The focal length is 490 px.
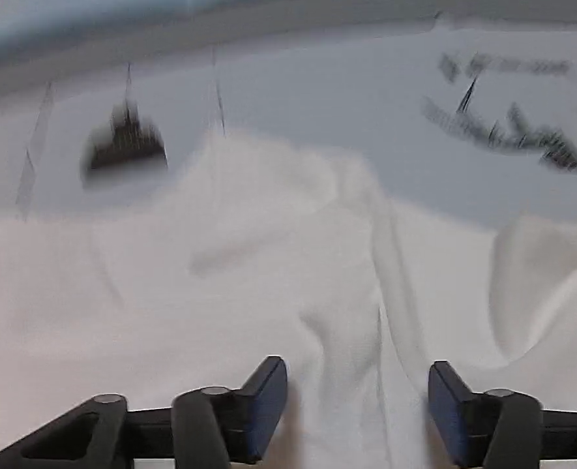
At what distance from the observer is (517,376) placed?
15.5 centimetres

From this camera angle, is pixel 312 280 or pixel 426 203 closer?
pixel 312 280

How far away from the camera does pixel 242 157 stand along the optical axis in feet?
0.862

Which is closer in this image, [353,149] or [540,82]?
[353,149]

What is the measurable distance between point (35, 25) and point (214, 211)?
360 millimetres

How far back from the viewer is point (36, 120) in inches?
13.38

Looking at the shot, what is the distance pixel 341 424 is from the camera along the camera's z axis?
0.514 ft

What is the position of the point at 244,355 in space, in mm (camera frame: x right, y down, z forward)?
(-16, 44, 174)

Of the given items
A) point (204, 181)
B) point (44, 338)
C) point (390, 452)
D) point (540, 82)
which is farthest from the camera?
point (540, 82)

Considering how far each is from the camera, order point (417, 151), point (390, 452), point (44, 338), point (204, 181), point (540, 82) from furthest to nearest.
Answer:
point (540, 82) → point (417, 151) → point (204, 181) → point (44, 338) → point (390, 452)

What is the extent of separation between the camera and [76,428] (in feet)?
0.274

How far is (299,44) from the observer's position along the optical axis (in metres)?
0.381

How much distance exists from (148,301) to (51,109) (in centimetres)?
23.6

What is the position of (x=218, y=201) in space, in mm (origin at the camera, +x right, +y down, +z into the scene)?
(-36, -17, 247)

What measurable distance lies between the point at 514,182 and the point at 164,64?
279 mm

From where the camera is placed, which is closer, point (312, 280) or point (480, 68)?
point (312, 280)

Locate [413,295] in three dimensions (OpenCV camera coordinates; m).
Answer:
(0.048, 0.023, 0.183)

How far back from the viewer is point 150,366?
0.572 feet

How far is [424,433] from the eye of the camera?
5.96 inches

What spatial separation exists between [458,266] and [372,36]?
0.871 ft

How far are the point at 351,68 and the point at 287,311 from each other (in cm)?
23.6

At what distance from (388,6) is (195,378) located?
387 millimetres

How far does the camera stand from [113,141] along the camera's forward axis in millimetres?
317
